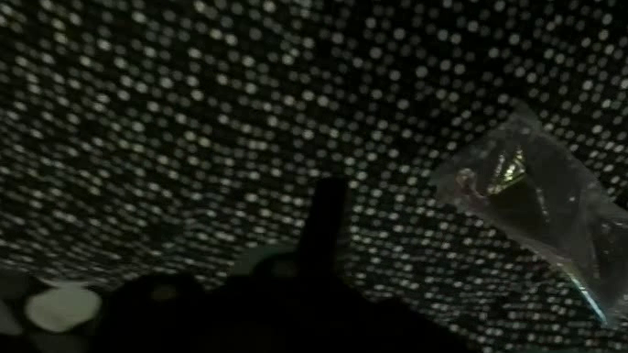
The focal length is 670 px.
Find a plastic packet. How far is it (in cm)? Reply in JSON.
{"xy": [515, 179], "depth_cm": 32.4}
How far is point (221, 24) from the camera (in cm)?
26.8
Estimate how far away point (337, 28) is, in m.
0.272
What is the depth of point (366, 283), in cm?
36.0
